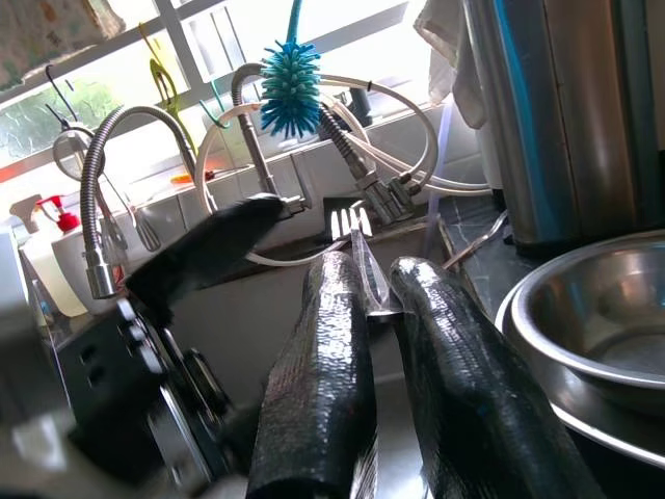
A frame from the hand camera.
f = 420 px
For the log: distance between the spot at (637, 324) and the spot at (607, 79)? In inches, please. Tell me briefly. Estimated: 6.7 inches.
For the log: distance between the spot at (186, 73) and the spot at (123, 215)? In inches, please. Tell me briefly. Estimated: 10.1 inches.
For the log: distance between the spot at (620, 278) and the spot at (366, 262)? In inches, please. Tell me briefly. Estimated: 8.3 inches.
